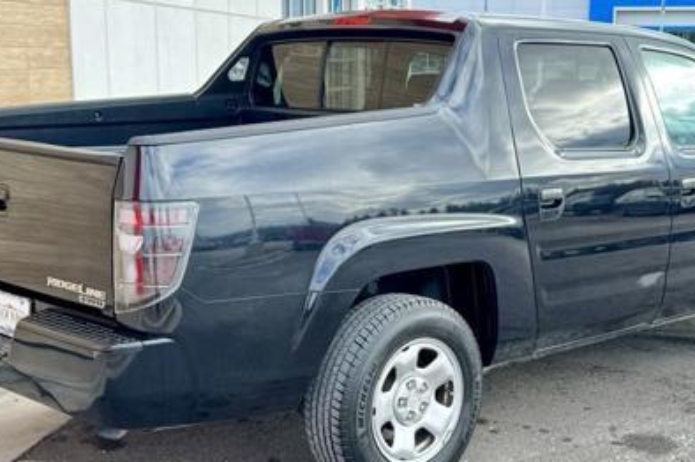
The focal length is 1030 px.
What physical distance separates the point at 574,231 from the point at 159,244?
1.93m

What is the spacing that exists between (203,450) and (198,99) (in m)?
1.90

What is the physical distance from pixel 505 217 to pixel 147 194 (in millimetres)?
1536

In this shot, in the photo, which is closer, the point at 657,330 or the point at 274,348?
the point at 274,348

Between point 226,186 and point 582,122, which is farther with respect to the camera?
point 582,122

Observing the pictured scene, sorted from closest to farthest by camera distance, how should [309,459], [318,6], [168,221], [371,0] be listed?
[168,221] → [309,459] → [318,6] → [371,0]

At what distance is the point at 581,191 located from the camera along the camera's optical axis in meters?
4.42

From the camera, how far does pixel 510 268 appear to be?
4176 millimetres

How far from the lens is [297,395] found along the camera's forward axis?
3.71 metres

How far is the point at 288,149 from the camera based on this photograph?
3.54 meters

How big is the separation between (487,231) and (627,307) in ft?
3.60

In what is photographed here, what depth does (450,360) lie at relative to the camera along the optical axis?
403 cm

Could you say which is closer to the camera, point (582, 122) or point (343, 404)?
point (343, 404)

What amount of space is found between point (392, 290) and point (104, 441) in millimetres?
1550

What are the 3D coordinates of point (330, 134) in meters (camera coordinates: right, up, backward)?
(-0.06, 0.34, -3.67)

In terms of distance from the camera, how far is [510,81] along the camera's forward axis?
4.31m

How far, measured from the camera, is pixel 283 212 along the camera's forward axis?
3.49 metres

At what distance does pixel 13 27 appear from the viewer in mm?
8299

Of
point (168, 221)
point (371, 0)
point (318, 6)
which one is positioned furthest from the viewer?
point (371, 0)

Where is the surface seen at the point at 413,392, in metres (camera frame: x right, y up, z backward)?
(0.25, -0.62, -3.95)

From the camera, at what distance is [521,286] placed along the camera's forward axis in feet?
13.9

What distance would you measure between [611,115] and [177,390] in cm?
246

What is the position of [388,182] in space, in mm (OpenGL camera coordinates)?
(152, 177, -3783)
